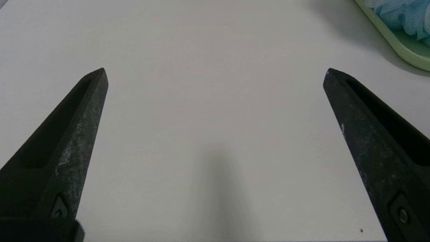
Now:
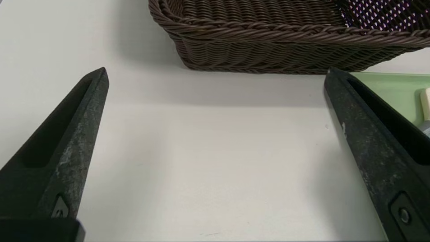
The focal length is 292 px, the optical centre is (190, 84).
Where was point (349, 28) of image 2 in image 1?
out of view
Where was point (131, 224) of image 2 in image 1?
[165, 24]
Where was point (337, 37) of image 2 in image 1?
out of view
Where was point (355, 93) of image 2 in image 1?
on the gripper
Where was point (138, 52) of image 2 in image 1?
out of view
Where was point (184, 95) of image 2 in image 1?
out of view
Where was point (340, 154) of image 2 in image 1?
out of view
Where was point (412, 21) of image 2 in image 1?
out of view
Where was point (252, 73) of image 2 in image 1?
out of view
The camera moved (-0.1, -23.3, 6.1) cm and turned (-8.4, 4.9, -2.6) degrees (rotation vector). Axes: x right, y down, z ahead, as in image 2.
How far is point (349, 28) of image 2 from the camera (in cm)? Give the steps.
Same point in image 1: out of view, so can't triangulate
Depth ≈ 26.3 cm
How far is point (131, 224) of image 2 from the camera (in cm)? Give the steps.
Same point in image 1: (165, 24)
Lens distortion: small
Without the rotation = (165, 24) rotated by (8.4, -4.9, 2.6) degrees = (142, -25)
Disparity in y = -25 - 224 = -249 px
Pixels from centre = -25 - 84 = -109 px
Depth = (focal length · move down - pixels from centre · move ahead) / disparity = (292 · (-23.3) - (-109) · 6.1) / (-249) = (-6803.6 - (-664.9)) / (-249) = -6138.7 / (-249) = 24.7 cm
